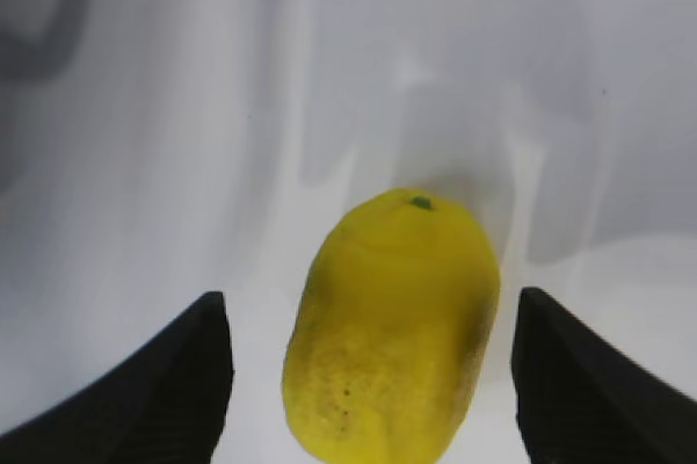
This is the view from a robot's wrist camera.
Lateral shift needed to align the end effector with the lemon at 392,333? Tell me briefly. Answer: For the lemon at 392,333: 0.005 metres right.
